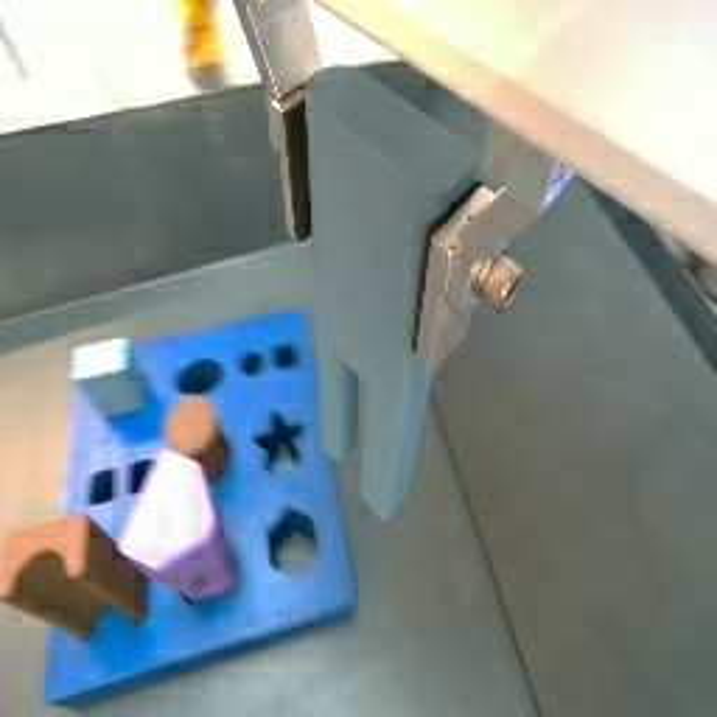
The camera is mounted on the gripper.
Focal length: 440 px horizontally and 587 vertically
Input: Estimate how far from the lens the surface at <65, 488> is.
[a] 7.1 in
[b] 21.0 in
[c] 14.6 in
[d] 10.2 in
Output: c
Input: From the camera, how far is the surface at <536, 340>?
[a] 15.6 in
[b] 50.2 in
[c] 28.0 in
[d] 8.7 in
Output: a
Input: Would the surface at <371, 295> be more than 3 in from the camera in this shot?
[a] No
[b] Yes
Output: b
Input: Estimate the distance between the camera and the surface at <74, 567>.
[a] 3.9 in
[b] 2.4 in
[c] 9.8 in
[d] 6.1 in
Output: c
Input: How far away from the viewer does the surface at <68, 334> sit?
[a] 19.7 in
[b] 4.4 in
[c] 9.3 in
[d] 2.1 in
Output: a
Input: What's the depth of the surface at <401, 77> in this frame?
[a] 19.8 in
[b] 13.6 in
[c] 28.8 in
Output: a
